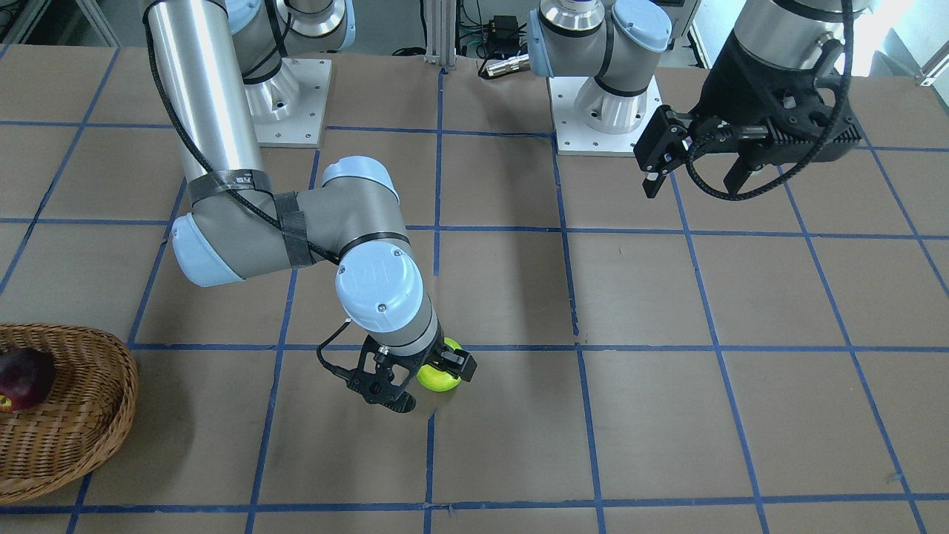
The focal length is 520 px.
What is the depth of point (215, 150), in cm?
50.4
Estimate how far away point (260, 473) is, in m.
0.744
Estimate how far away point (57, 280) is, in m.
0.881
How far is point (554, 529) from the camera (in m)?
0.726
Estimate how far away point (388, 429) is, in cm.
78.5
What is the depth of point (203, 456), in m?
0.753
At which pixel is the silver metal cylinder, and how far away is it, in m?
(511, 64), 1.184 m
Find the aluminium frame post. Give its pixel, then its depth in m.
(440, 15), 1.090 m
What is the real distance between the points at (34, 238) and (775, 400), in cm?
129.7
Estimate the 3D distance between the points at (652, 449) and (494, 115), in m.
0.731
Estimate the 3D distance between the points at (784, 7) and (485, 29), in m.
2.094
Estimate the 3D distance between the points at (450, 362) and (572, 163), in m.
0.576
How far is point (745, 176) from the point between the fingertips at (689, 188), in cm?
5.4
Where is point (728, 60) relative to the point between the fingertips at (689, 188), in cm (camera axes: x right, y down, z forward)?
-2.4, -8.1, -13.5
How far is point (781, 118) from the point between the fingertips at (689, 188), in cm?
17.6
